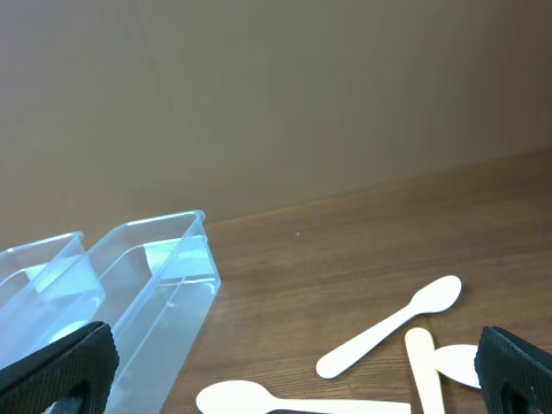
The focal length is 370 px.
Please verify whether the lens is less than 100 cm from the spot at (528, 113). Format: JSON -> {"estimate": true}
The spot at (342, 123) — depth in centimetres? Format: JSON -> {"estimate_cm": 58.0}
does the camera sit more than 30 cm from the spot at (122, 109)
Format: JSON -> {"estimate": true}
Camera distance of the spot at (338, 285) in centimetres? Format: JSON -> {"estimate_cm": 41.2}
